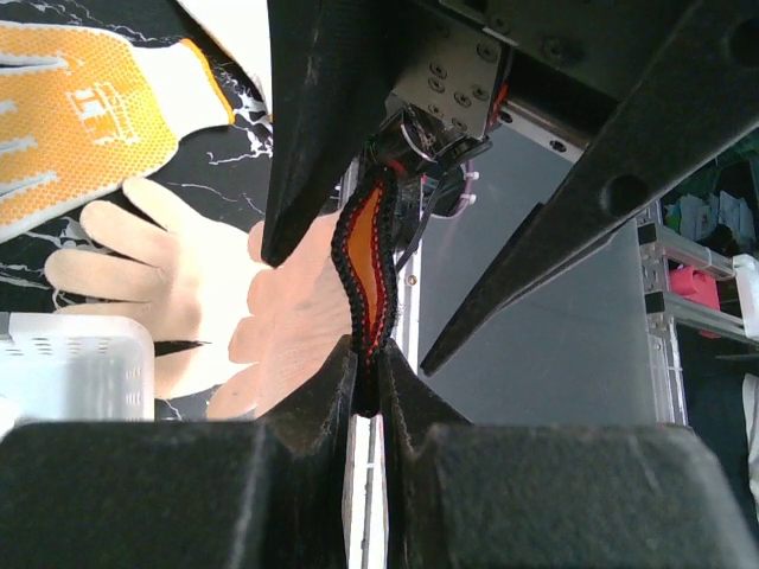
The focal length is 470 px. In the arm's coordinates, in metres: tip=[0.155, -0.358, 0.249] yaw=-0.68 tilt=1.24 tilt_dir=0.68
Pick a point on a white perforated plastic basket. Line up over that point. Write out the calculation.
White perforated plastic basket: at (69, 368)
Going straight down, the gripper lands at: (201, 395)
Error right in the picture ≈ -0.085 m
Error up in the picture ≈ 0.012 m
Picture right, in the arm's axes = (cos(yaw), sin(yaw)) = (cos(-0.68), sin(-0.68)) = (0.778, -0.629)
Picture up, in the arm's axes = (-sin(yaw), cos(yaw)) = (0.629, 0.778)
Move = error right × picture right + error up × picture up = -0.085 × (0.778, -0.629) + 0.012 × (0.629, 0.778) = (-0.059, 0.063) m
Target = tip + move = (0.155, -0.358) + (-0.059, 0.063) = (0.096, -0.295) m
Length of the move = √((-0.059)² + 0.063²) = 0.086 m
Lined up before moving (within 0.02 m)? 0.086 ≥ 0.02, so no
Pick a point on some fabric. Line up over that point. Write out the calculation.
Fabric: at (99, 109)
Going straight down, the gripper lands at: (201, 395)
Error right in the picture ≈ -0.101 m
Error up in the picture ≈ 0.198 m
Picture right, in the arm's axes = (cos(yaw), sin(yaw)) = (cos(-0.68), sin(-0.68)) = (0.778, -0.629)
Picture up, in the arm's axes = (-sin(yaw), cos(yaw)) = (0.629, 0.778)
Move = error right × picture right + error up × picture up = -0.101 × (0.778, -0.629) + 0.198 × (0.629, 0.778) = (0.046, 0.218) m
Target = tip + move = (0.155, -0.358) + (0.046, 0.218) = (0.201, -0.140) m
Length of the move = √(0.046² + 0.218²) = 0.223 m
Lined up before moving (within 0.02 m)? 0.223 ≥ 0.02, so no
